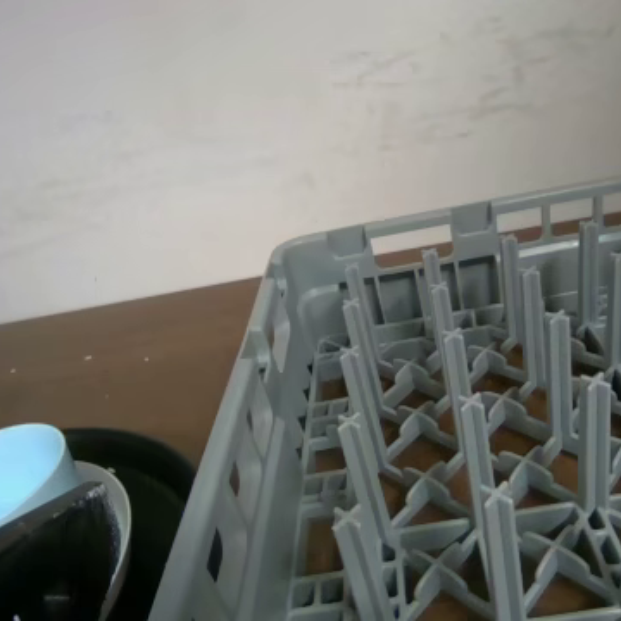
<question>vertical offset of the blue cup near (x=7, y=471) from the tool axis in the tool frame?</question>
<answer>down 0.124 m</answer>
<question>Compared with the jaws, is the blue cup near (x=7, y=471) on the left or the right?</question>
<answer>left</answer>
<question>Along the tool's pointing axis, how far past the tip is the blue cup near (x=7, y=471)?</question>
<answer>roughly 0.152 m</answer>
